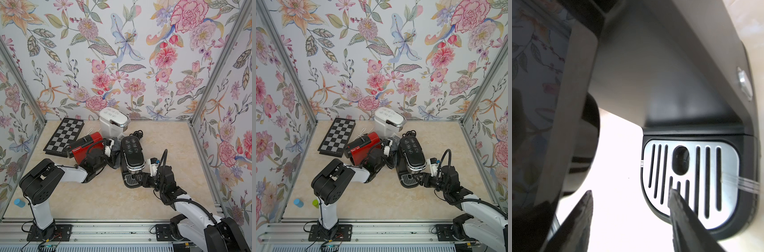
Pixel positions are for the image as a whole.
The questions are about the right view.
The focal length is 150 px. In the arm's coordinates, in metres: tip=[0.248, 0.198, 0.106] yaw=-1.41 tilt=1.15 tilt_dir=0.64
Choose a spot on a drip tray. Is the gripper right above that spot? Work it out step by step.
Drip tray: at (691, 183)
Spot straight below the gripper: (690, 200)
Offset right in the picture ≈ 0.004 m
Offset up in the picture ≈ 0.013 m
Picture right, in the arm's axes = (cos(yaw), sin(yaw)) = (cos(-1.41), sin(-1.41)) = (0.160, -0.987)
Picture up, in the arm's axes = (-sin(yaw), cos(yaw)) = (0.987, 0.160)
Move = offset right × picture right + offset up × picture up = 0.004 × (0.160, -0.987) + 0.013 × (0.987, 0.160) = (0.013, -0.002) m
New position = tip + move = (0.248, 0.198) + (0.013, -0.002) = (0.261, 0.196) m
Distance to move = √(0.013² + (-0.002)²) = 0.013 m
Lined up (within 0.02 m)? 0.013 < 0.02, so yes
